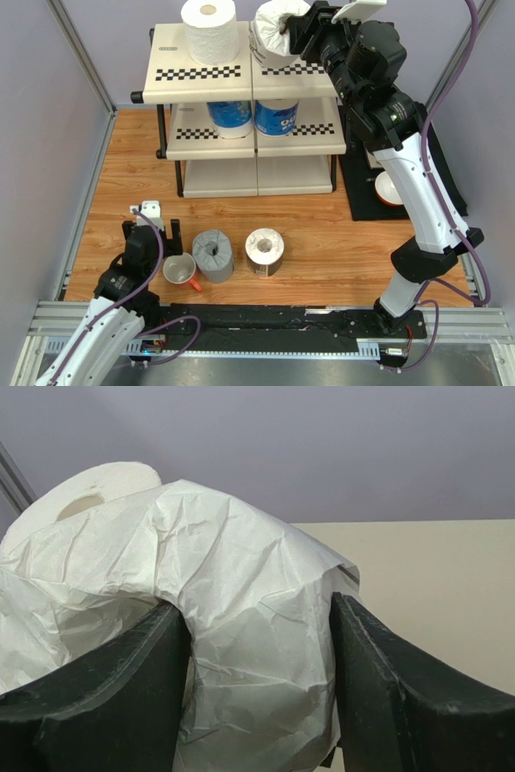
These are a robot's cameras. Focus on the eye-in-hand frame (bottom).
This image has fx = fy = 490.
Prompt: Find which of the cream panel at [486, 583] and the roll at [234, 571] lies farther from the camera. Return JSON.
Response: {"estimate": "cream panel"}

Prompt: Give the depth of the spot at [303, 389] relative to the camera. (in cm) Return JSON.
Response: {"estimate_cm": 49.0}

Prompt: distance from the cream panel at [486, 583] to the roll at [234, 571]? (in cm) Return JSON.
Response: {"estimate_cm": 23.0}

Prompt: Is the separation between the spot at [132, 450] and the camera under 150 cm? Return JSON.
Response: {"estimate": true}

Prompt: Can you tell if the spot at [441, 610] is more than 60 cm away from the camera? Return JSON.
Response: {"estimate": false}

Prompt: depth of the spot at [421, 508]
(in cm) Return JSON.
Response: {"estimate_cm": 54.2}

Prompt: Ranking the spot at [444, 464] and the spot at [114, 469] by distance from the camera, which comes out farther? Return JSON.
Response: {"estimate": "spot at [444, 464]"}

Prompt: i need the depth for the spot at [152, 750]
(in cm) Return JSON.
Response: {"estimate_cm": 10.3}

